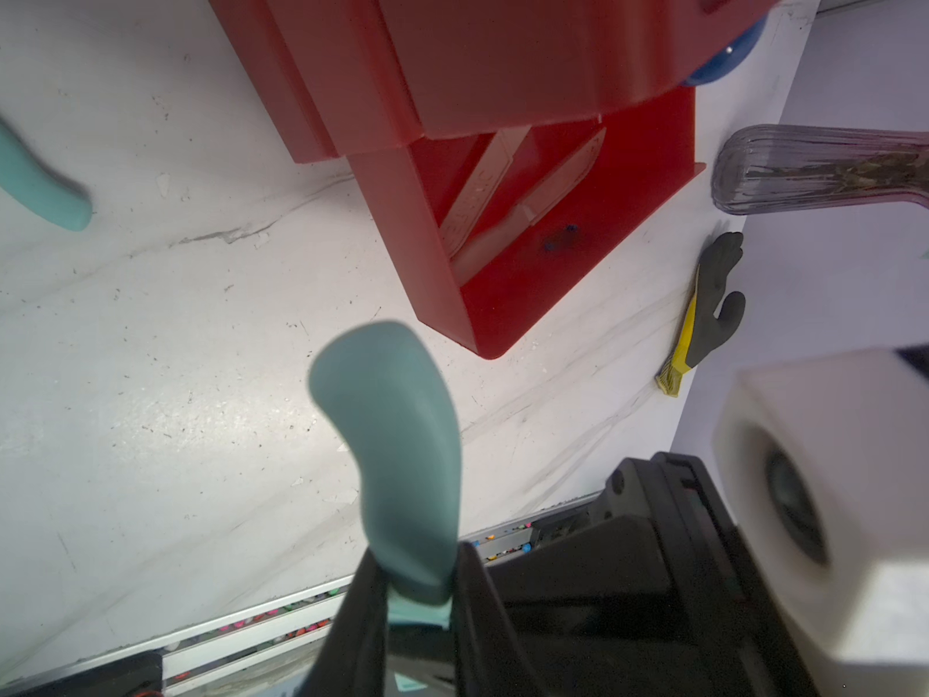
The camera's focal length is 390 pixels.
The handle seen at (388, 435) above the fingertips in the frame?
Yes.
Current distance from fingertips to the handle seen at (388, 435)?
From the fingertips, the distance to the handle seen at (388, 435) comes to 4.1 centimeters.
